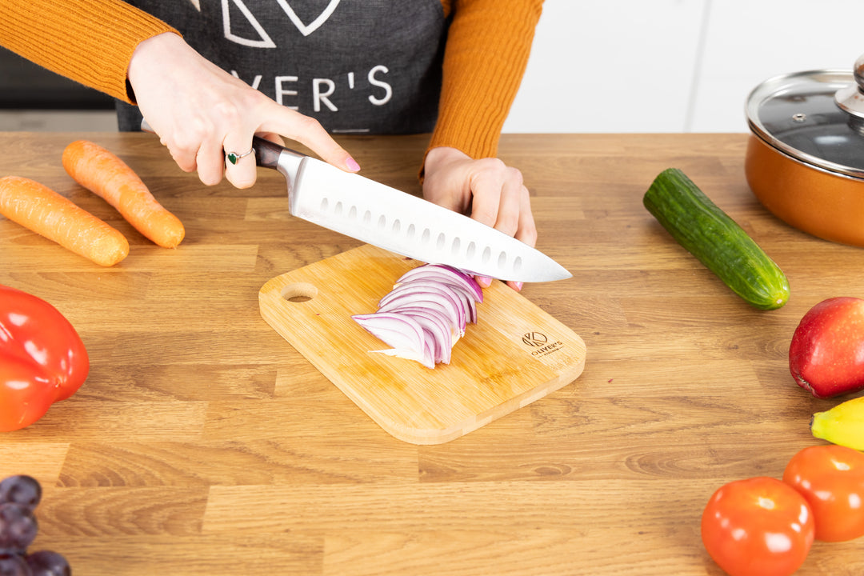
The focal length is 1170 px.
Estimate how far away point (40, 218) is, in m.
0.904
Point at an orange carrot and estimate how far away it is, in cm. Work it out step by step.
Pixel: (122, 191)
Edges: (68, 145), (180, 242)
Size in the image = √((180 - 68)² + (242 - 145)²) = 148 px
Real size ≈ 11.8 cm
Distance from the camera = focal length · real size / size in the image = 1170 · 11.8 / 148 = 93.3 cm
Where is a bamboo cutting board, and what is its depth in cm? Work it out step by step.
Pixel: (403, 384)
Edges: (261, 306), (570, 382)
Size in the image = √((570 - 261)² + (382 - 306)²) = 318 px
Real size ≈ 21.8 cm
Distance from the camera = focal length · real size / size in the image = 1170 · 21.8 / 318 = 80.2 cm
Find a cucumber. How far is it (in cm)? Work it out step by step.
Pixel: (716, 239)
Edges: (654, 181), (784, 303)
Size in the image = √((784 - 654)² + (303 - 181)²) = 178 px
Real size ≈ 13.7 cm
Distance from the camera = focal length · real size / size in the image = 1170 · 13.7 / 178 = 90.1 cm
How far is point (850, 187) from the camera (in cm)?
87.8
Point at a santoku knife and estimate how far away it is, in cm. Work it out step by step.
Pixel: (400, 218)
Edges: (144, 122), (566, 278)
Size in the image = √((566 - 144)² + (278 - 122)²) = 450 px
Real size ≈ 32.5 cm
Distance from the camera = focal length · real size / size in the image = 1170 · 32.5 / 450 = 84.5 cm
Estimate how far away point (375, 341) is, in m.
0.815
